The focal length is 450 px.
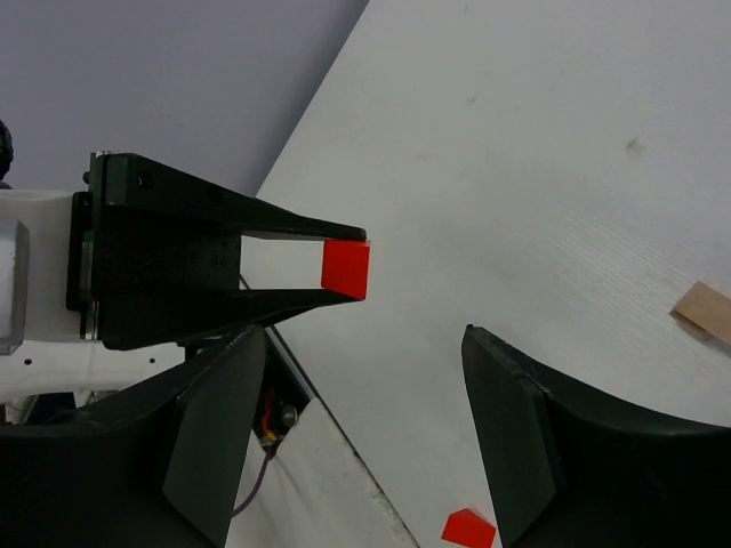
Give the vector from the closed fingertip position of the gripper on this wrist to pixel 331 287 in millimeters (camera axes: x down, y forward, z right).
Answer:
(-13, 77, -15)

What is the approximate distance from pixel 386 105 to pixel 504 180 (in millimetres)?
226

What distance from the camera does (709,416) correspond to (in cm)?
33.6

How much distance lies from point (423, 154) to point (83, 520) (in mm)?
548

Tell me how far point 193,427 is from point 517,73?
1.724 feet

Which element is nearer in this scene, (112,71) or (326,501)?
(326,501)

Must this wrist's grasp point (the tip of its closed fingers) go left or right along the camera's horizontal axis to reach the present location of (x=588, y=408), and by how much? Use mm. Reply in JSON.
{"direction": "right", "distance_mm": 39}

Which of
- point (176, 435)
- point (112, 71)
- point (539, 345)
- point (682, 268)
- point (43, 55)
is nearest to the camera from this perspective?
point (176, 435)

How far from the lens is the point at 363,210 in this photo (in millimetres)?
612

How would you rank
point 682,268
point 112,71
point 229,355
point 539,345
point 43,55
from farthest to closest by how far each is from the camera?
1. point 112,71
2. point 43,55
3. point 539,345
4. point 682,268
5. point 229,355

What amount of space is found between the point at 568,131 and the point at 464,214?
0.13 meters

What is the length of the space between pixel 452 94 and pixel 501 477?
529 millimetres

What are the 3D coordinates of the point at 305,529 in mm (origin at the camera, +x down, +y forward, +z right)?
(325, 565, -71)

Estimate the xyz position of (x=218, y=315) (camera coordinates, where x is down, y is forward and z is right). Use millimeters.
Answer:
(20, 205, -65)

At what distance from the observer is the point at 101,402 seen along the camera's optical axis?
0.09 meters

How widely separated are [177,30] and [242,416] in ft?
2.17

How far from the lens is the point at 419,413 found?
496 mm

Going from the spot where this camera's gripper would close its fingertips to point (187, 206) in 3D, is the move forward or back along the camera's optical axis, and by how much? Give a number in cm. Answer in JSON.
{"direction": "forward", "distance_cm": 4.8}

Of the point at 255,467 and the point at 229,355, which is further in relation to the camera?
the point at 255,467

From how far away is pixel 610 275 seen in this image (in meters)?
0.40

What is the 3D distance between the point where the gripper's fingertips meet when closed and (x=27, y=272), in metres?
0.12

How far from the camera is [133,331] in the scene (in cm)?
17.9

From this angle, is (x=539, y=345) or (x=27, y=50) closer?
(x=539, y=345)

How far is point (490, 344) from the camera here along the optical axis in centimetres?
11.9

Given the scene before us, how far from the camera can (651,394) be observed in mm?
362

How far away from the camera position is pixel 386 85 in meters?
0.63

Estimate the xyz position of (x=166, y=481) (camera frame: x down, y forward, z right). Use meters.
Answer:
(0.037, 0.078, -0.034)
